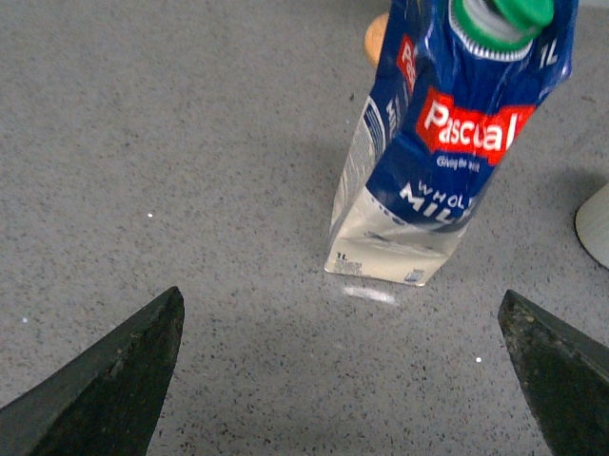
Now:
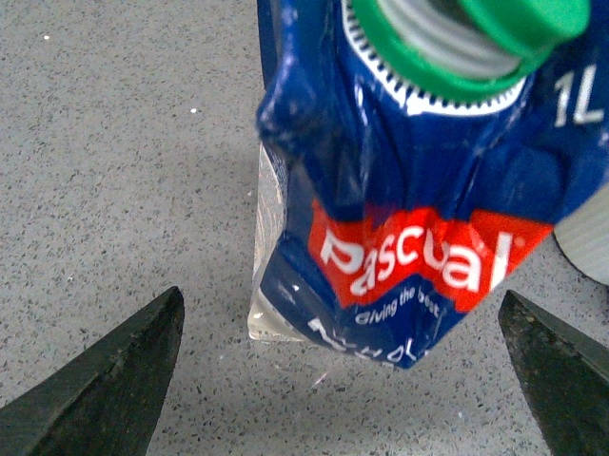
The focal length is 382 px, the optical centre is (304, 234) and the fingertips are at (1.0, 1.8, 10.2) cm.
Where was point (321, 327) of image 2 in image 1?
[409, 191]
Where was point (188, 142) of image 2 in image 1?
[287, 131]
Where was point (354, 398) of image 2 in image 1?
[401, 324]
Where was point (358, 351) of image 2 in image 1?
[431, 198]
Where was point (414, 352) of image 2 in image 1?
[463, 202]
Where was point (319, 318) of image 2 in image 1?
[409, 182]
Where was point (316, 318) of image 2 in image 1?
[407, 184]
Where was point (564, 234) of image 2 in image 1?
[584, 229]
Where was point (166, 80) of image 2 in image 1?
[272, 86]
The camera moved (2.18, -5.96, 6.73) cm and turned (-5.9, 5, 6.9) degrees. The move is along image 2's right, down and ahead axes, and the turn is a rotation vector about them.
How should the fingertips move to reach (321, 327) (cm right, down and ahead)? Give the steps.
Same point in image 1: (409, 191)
Lens distortion: small
Corrected for the turn = (409, 191) rotated by (5.9, -5, -6.9) degrees = (367, 141)
Shift in y = 141 − 327 = -186 px
Pixels from centre = 141 − 234 = -93 px
Depth = (focal length × move down − pixels from centre × move ahead) / shift = (382 × (-5.96) − (-93) × 6.73) / (-186) = (-2276.72 − (-625.89)) / (-186) = -1650.83 / (-186) = 8.9 cm
Right of the camera = (x − centre x) × depth / focal length = (321 − 304) × 8.9 / 382 = 0.4 cm
Down from the camera = (y − centre y) × depth / focal length = (327 − 234) × 8.9 / 382 = 2.2 cm
Offset = (right, down, depth) − fingertips = (0.4, 2.2, 8.9) − (1.0, 1.8, 10.2) = (-0.6, 0.4, -1.3) cm
Between the fingers? yes
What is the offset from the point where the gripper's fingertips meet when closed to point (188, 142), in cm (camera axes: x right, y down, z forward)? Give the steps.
Same point in image 1: (287, 131)
Lens distortion: small
Corrected for the turn = (287, 131) rotated by (5.9, -5, -6.9) degrees = (237, 91)
Shift in y = 91 − 142 = -51 px
Pixels from centre = 91 − 234 = -143 px
Depth = (focal length × move down − pixels from centre × move ahead) / shift = (382 × (-5.96) − (-143) × 6.73) / (-51) = (-2276.72 − (-962.39)) / (-51) = -1314.33 / (-51) = 25.8 cm
Right of the camera = (x − centre x) × depth / focal length = (188 − 304) × 25.8 / 382 = -7.8 cm
Down from the camera = (y − centre y) × depth / focal length = (142 − 234) × 25.8 / 382 = -6.2 cm
Offset = (right, down, depth) − fingertips = (-7.8, -6.2, 25.8) − (1.0, 1.8, 10.2) = (-8.8, -8.0, 15.6) cm
Between the fingers? no
